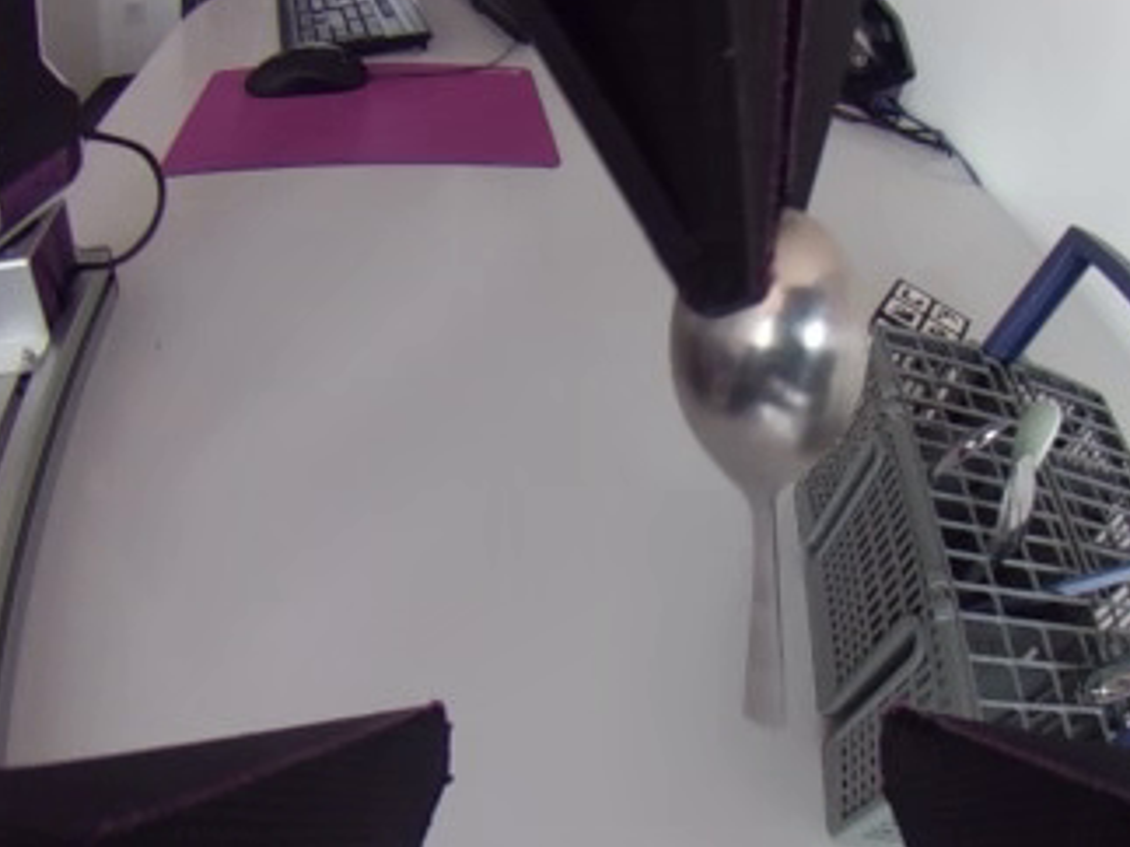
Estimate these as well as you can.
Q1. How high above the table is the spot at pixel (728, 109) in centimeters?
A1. 27.8

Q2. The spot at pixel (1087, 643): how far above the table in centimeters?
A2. 12.0

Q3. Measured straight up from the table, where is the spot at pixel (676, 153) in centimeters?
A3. 27.0

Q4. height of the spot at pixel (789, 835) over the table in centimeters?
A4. 0.0

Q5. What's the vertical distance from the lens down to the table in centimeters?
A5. 31.2

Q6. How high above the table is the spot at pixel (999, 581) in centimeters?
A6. 11.5

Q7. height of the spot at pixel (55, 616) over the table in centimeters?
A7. 0.0

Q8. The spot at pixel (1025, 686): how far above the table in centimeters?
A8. 11.8

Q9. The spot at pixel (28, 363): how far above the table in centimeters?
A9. 4.3

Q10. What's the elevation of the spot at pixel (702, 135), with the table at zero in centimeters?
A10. 27.4

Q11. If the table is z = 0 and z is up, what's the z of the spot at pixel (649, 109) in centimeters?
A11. 27.4

